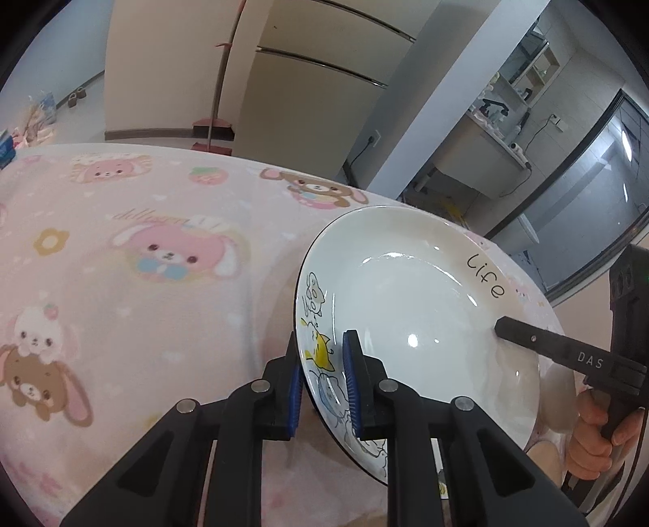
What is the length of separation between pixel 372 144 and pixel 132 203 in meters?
1.414

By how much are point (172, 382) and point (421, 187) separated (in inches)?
81.64

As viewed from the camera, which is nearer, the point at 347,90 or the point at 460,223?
the point at 347,90

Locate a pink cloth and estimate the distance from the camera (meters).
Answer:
(134, 260), 0.112 meters

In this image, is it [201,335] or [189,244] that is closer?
[201,335]

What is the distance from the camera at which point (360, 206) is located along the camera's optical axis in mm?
213

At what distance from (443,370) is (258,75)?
37.35 inches

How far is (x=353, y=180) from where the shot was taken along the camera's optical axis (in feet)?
4.861

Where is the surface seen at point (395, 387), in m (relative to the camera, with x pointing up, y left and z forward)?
(-0.039, -0.024, 0.076)

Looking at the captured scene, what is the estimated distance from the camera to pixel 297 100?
0.761 meters

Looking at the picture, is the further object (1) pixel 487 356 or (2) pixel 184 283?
(1) pixel 487 356

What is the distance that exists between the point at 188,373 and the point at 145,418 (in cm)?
3.4

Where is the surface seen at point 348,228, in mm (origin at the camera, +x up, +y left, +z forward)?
(29, -16, 160)

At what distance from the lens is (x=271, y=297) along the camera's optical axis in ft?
0.447

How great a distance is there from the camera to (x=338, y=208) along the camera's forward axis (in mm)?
199

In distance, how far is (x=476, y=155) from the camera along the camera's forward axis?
1.144 m

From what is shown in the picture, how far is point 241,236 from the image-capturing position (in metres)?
0.149

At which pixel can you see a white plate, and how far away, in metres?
(410,308), 0.175 metres

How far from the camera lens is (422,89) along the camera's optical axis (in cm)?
88.3
